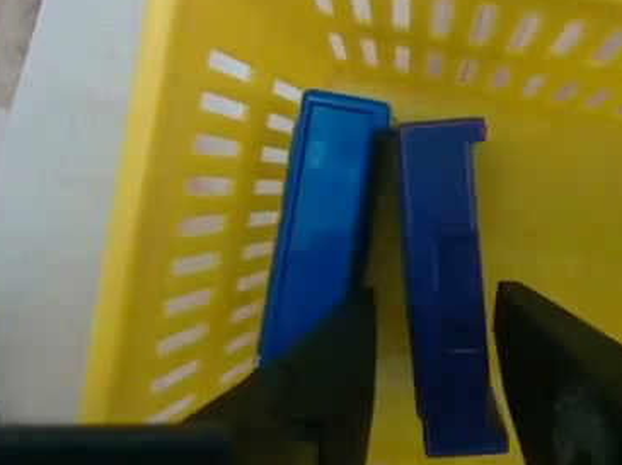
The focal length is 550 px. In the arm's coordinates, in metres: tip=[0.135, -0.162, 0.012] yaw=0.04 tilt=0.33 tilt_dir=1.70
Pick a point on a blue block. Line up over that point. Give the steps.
Blue block: at (445, 298)
Going straight down, the gripper lands at: (441, 304)
Offset right in the picture ≈ 0.000 m
Offset up in the picture ≈ 0.004 m
Picture right, in the arm's axes = (cos(yaw), sin(yaw)) = (cos(0.04), sin(0.04)) = (0.999, 0.040)
Picture up, in the arm's axes = (-sin(yaw), cos(yaw)) = (-0.040, 0.999)
Move = offset right × picture right + offset up × picture up = 0.000 × (0.999, 0.040) + 0.004 × (-0.040, 0.999) = (0.000, 0.004) m
Target = tip + move = (0.135, -0.162) + (0.000, 0.004) = (0.135, -0.158) m
Distance to move = √(0.000² + 0.004²) = 0.004 m
Lined up before moving (within 0.02 m)? 0.004 < 0.02, so yes
